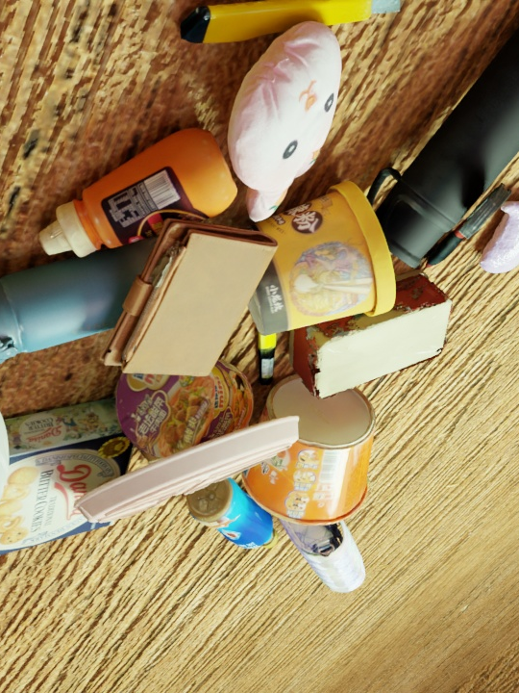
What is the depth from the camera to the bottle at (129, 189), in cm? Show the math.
Opposite edges: (43, 250), (224, 159)
Physical size parallel to the image plane: about 15.0 cm
Size in the image = sqrt((224 - 43)^2 + (250 - 159)^2) = 203 px
Focal length: about 880 px
Depth = focal length * physical size / size in the image = 880 * 15.0 / 203 = 65.0 cm
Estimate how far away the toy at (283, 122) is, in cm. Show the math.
Opposite edges: (330, 28), (249, 218)
Physical size parallel to the image plane: about 15.2 cm
Size in the image = sqrt((330 - 249)^2 + (218 - 28)^2) = 207 px
Depth = focal length * physical size / size in the image = 880 * 15.2 / 207 = 64.6 cm
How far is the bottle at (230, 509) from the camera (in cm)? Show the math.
Opposite edges: (203, 487), (264, 546)
Physical size parallel to the image plane: about 10.8 cm
Size in the image = sqrt((264 - 203)^2 + (546 - 487)^2) = 85 px
Depth = focal length * physical size / size in the image = 880 * 10.8 / 85 = 111.8 cm
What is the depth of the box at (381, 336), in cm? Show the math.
Opposite edges: (298, 376), (450, 301)
Physical size parallel to the image plane: about 17.7 cm
Size in the image = sqrt((450 - 298)^2 + (376 - 301)^2) = 169 px
Depth = focal length * physical size / size in the image = 880 * 17.7 / 169 = 92.2 cm
